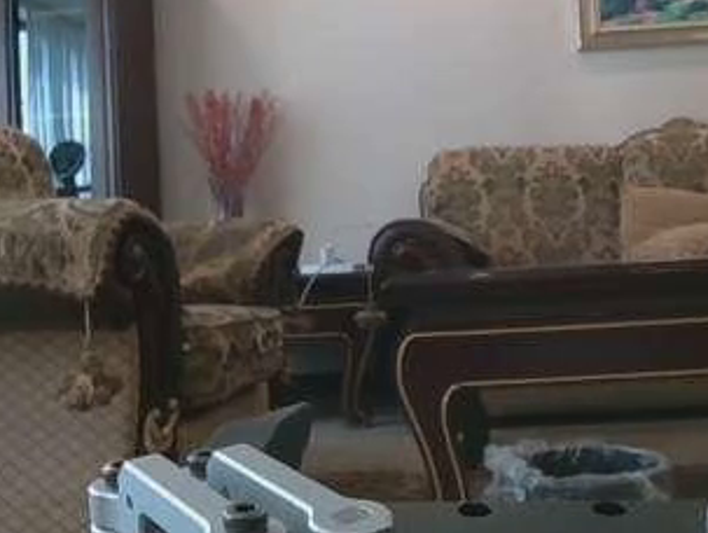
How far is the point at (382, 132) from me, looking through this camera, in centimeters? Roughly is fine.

about 386 cm

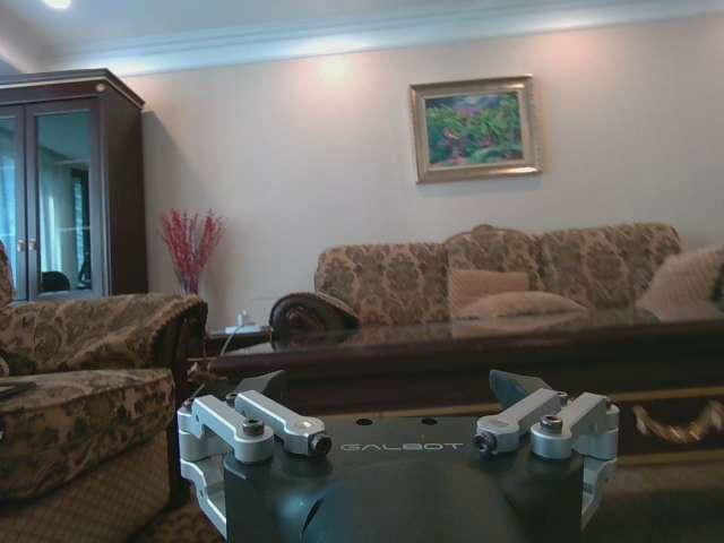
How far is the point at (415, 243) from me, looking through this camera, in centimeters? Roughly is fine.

about 261 cm

